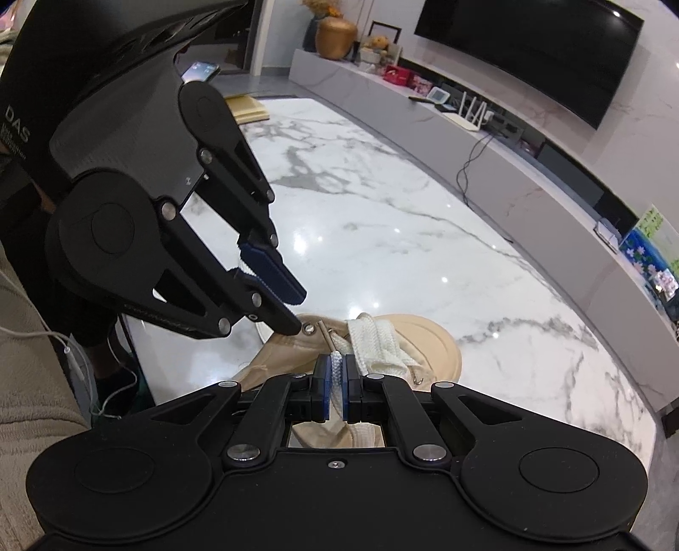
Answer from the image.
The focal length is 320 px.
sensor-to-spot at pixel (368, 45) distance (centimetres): 170.4
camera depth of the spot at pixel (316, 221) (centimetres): 41.4
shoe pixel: (432, 343)
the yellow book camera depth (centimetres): 58.6
